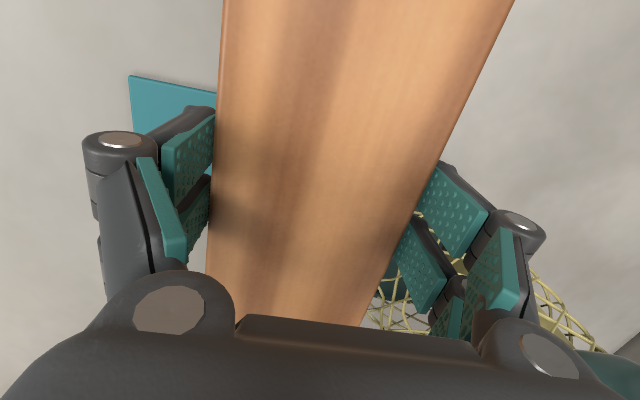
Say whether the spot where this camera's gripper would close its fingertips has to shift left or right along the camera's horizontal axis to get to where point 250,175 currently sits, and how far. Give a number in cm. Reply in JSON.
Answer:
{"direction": "left", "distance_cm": 2.7}

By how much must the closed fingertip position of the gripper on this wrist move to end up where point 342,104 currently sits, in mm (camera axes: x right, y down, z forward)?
(10, -33, -24)

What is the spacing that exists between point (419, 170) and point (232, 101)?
0.08m

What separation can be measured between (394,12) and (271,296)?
0.444ft

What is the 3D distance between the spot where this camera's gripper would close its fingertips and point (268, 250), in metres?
0.04

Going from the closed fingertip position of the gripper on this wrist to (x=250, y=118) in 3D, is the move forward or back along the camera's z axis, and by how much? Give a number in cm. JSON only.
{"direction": "back", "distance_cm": 2.3}

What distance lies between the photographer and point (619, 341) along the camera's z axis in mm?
1761

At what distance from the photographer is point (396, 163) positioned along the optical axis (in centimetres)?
11.8

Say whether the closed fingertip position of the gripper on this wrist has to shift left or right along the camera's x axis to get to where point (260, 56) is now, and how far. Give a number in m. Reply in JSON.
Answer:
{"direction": "left", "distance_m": 0.018}

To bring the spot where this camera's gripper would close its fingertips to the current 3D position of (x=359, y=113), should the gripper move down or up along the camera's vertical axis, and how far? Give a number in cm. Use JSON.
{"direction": "up", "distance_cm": 3.0}

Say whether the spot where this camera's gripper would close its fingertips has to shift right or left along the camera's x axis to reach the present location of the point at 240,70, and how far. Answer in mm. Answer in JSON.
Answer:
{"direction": "left", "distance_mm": 25}

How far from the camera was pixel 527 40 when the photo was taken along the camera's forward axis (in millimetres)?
922

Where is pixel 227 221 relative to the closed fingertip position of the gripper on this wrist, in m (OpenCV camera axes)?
(-0.039, 0.012, -0.001)

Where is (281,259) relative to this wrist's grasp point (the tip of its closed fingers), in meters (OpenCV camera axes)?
(-0.017, 0.031, 0.011)

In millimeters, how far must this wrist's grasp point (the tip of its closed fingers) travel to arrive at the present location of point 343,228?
20

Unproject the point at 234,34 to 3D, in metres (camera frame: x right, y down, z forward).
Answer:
(-0.027, -0.053, 0.093)

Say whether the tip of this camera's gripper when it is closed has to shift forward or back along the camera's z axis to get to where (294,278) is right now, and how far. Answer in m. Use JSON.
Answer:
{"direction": "forward", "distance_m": 0.018}

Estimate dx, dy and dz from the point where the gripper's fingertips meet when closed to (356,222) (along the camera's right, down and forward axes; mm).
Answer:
(18, 12, 2)

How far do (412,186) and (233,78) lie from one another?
0.08 metres

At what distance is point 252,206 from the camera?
0.12 m
